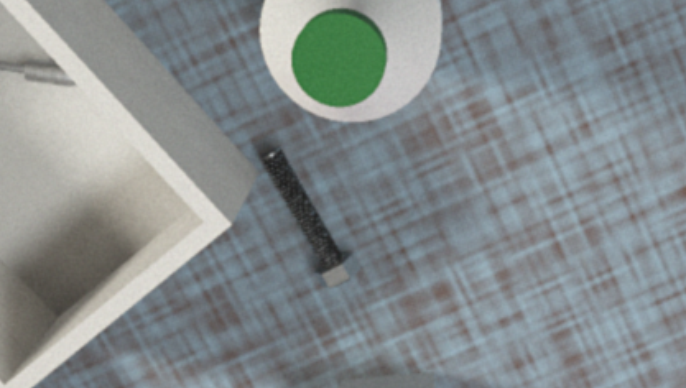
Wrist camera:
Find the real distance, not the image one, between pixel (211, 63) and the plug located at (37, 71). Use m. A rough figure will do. 0.08m
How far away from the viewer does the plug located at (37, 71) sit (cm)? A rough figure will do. 57cm
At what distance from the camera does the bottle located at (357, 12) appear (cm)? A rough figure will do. 40cm
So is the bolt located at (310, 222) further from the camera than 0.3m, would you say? yes
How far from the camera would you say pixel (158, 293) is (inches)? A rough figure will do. 24in
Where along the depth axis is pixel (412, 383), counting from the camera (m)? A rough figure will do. 0.60m
